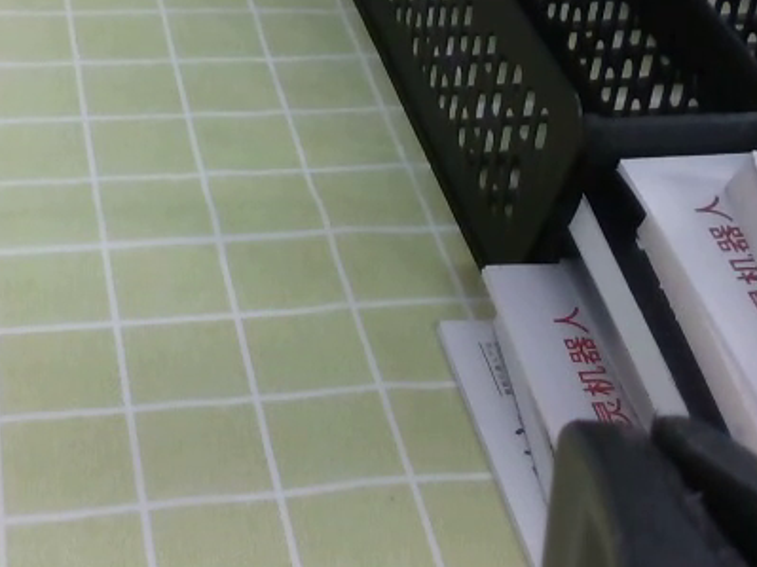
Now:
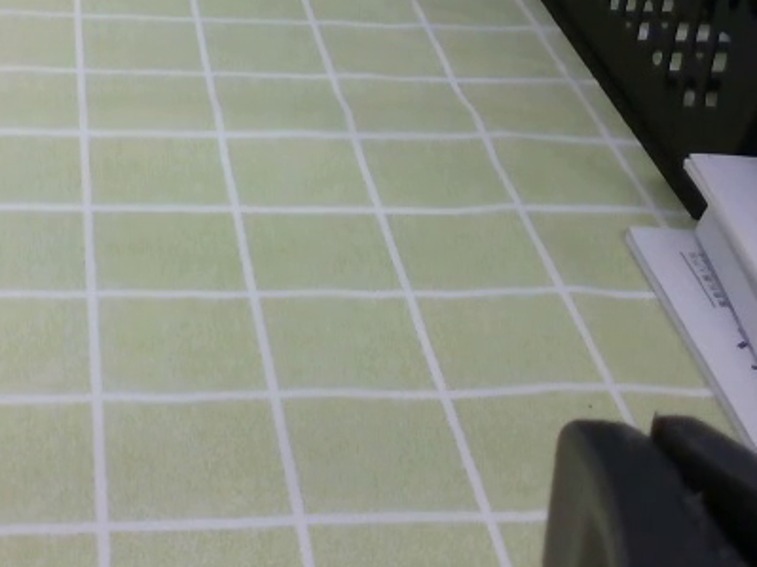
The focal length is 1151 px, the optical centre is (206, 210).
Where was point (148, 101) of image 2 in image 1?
[42, 214]
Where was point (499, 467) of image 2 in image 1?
[318, 559]
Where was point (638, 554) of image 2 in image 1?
on the gripper
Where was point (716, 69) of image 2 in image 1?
[512, 184]
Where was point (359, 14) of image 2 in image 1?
[228, 102]
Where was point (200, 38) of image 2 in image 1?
[87, 141]
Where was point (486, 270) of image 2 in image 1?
[321, 370]
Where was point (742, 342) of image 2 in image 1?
[519, 428]
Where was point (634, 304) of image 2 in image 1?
[438, 395]
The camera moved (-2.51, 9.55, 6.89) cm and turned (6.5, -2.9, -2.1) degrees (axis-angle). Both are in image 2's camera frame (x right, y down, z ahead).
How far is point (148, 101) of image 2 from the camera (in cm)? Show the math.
In image 1: (42, 214)
Lens distortion: small
With the camera's turn undone = (42, 214) rotated by (-6.5, 2.9, 2.1) degrees = (98, 340)
Parallax in y = 340 − 101 = 239 px
Pixels from centre = 340 − 210 = 130 px
Depth = (focal length × move down − pixels from centre × move ahead) ÷ parallax = (1151 × 9.55 − 130 × 6.89) ÷ 239 = (10992.05 − 895.7) ÷ 239 = 10096.35 ÷ 239 = 42.2 cm
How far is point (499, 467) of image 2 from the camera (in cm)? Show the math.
In image 1: (318, 559)
Lens distortion: small
With the camera's turn undone = (318, 559) rotated by (-6.5, 2.9, 2.1) degrees = (367, 715)
Parallax in y = 715 − 467 = 248 px
Pixels from centre = 715 − 210 = 505 px
Depth = (focal length × move down − pixels from centre × move ahead) ÷ parallax = (1151 × 9.55 − 505 × 6.89) ÷ 248 = (10992.05 − 3479.45) ÷ 248 = 7512.6 ÷ 248 = 30.3 cm
